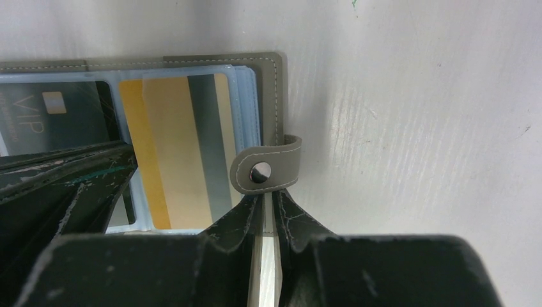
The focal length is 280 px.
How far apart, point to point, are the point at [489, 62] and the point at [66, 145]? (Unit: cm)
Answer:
They're about 21.3 centimeters apart.
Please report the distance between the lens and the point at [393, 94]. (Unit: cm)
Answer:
The point at [393, 94] sits about 13.9 centimeters away.
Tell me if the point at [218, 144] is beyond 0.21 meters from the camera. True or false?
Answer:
False
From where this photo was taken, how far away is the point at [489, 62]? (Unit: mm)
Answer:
I'd say 130 millimeters.
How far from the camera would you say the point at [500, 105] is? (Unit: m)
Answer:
That's 0.136 meters.
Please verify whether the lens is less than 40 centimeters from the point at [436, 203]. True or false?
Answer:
True
